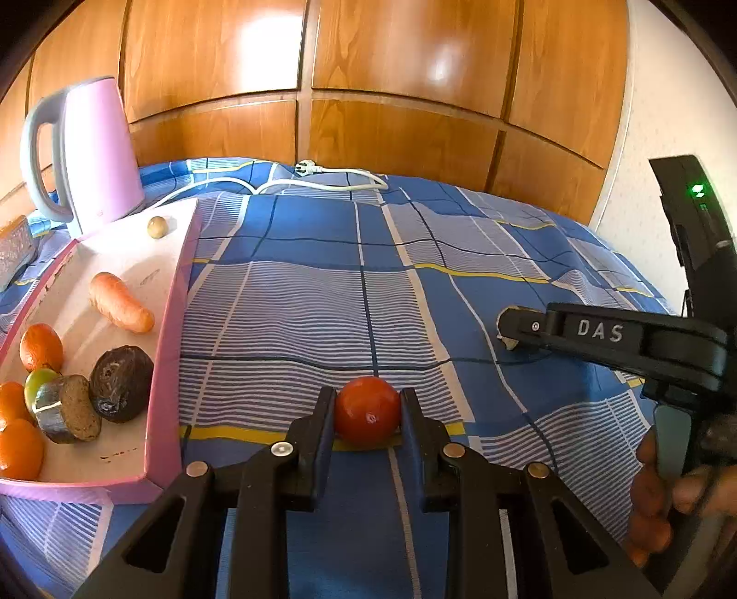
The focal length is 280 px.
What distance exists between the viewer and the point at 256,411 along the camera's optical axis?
12.5 centimetres

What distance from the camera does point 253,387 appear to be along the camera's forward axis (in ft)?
0.44

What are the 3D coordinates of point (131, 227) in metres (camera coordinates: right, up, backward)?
(-0.271, 0.107, -0.229)

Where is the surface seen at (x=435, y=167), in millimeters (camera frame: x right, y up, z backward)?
(136, 302, -486)

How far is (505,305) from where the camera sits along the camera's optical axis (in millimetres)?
223

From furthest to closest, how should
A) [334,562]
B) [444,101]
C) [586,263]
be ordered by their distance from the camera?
[444,101] → [586,263] → [334,562]

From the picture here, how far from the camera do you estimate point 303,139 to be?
0.42 m

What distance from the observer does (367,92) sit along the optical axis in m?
0.38

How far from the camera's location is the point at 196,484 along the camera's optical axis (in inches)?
2.24

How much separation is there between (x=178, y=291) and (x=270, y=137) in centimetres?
40.3

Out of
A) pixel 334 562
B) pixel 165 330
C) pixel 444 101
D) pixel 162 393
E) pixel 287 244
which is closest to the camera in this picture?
pixel 334 562

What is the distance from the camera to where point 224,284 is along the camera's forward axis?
0.653ft

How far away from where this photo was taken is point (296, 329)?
0.564 feet

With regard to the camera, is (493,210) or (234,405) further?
(493,210)

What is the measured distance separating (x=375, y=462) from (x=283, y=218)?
266 millimetres

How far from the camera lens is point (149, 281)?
0.19m

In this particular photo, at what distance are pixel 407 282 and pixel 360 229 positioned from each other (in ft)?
0.33

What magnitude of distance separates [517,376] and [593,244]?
18.87 inches

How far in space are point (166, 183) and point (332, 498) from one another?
565 mm

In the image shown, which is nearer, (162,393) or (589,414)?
(162,393)

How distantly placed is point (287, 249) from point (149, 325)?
144 millimetres

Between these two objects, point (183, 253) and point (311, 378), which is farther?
point (183, 253)

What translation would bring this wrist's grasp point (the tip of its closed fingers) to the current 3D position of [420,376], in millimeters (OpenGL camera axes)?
(30, 4, -24)

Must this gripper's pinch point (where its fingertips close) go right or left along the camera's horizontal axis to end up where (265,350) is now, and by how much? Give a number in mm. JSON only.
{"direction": "left", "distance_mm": 58}

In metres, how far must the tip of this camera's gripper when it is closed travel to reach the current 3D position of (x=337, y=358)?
0.03

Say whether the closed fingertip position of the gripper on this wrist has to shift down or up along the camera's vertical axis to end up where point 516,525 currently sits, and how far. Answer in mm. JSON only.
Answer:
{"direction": "down", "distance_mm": 23}

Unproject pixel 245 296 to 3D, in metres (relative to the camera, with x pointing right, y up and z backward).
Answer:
(-0.088, 0.018, -0.192)
